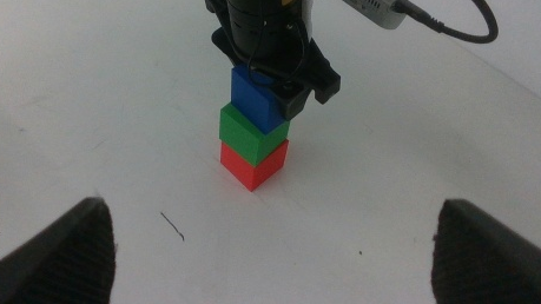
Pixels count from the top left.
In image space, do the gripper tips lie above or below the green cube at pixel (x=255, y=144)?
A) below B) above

A

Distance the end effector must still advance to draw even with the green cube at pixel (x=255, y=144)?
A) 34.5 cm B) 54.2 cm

A

